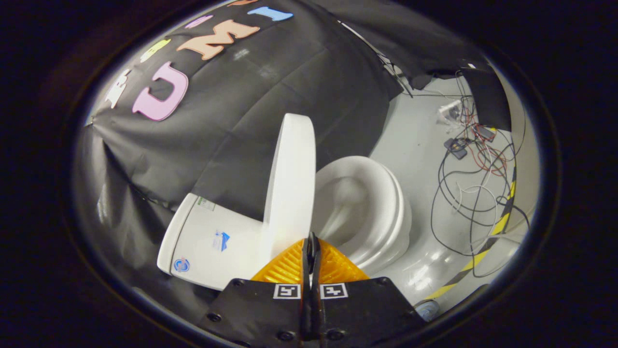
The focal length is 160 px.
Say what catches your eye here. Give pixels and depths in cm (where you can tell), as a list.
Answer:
- small dark box [456,147]
- seat ring [381,213]
- open bowl [347,203]
- tank [207,241]: 33.9 cm

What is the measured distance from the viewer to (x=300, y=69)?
53.7 cm

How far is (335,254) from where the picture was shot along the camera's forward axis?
0.361ft

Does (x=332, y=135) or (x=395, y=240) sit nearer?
(x=395, y=240)

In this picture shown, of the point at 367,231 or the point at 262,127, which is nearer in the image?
the point at 367,231

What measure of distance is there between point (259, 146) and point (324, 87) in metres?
0.433

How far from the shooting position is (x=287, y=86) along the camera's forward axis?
0.560 meters

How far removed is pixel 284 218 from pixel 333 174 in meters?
0.278

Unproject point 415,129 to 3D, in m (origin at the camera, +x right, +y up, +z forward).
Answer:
(0.598, 0.343, 0.740)

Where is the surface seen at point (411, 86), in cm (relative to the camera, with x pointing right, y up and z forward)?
(81.4, 89.2, 88.5)

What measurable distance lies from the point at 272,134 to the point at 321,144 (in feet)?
0.781

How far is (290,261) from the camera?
0.103m

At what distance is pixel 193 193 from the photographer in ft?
1.955

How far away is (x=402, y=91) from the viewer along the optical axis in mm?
926

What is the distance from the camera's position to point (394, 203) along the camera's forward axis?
0.766 feet

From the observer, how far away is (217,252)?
335 millimetres

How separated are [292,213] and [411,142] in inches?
33.15

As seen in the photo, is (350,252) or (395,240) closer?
(395,240)
